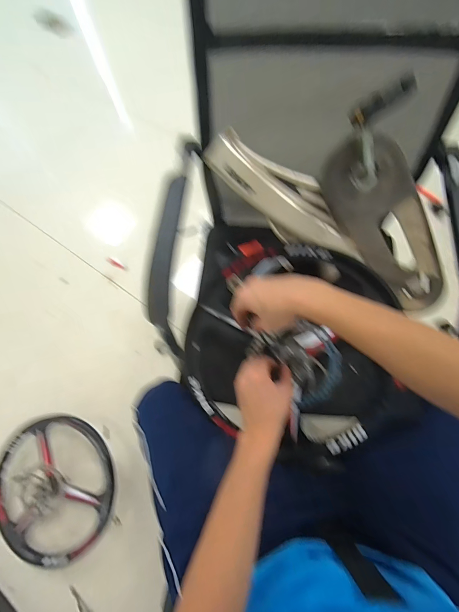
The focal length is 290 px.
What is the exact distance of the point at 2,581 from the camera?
0.84 metres

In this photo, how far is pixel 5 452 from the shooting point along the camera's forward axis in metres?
0.95

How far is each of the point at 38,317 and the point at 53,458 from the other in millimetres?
525

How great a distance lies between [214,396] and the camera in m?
0.59

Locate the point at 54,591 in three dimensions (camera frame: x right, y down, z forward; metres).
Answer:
(-0.501, 0.819, 0.840)

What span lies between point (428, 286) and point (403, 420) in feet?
0.83

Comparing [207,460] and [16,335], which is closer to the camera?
[207,460]

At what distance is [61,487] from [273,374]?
2.699ft

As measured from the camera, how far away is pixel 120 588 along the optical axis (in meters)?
0.85

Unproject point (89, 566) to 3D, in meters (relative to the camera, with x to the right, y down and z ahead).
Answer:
(-0.417, 0.776, 0.872)

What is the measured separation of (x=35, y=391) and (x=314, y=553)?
104.0cm

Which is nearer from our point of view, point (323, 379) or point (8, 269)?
point (323, 379)

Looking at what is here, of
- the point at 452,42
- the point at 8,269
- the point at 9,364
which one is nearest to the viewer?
the point at 452,42

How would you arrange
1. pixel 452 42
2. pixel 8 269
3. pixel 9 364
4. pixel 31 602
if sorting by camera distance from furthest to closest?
pixel 8 269
pixel 9 364
pixel 31 602
pixel 452 42

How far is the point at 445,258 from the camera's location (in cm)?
51.8

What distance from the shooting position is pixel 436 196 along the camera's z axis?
563mm

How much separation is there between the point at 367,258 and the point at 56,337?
3.567 feet

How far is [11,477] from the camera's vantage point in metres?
0.94

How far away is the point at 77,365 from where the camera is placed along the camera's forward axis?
1066mm

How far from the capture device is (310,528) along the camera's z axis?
0.51 meters

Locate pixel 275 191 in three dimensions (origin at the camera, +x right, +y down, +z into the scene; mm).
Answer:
(88, -219, 560)

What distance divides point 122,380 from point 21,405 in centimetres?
35.6

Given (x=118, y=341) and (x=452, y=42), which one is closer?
(x=452, y=42)
